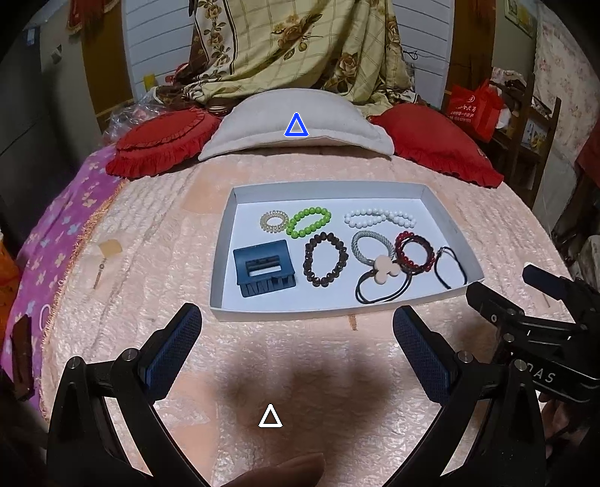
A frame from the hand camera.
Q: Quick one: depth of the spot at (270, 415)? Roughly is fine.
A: 168 mm
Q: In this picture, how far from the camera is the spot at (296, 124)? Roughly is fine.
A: 435 mm
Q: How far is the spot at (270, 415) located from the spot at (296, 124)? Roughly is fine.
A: 488 mm
